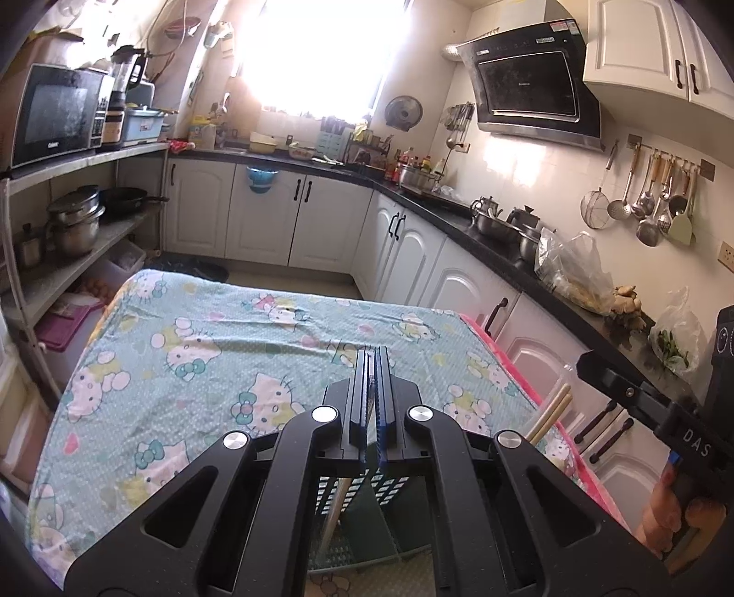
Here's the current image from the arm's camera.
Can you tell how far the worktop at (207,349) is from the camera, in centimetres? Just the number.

36.3

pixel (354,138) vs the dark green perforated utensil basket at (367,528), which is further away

pixel (354,138)

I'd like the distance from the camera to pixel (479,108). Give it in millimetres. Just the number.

1381

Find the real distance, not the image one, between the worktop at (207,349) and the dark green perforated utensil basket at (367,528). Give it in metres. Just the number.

0.325

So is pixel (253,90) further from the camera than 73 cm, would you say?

Yes

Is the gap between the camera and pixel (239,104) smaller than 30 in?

No

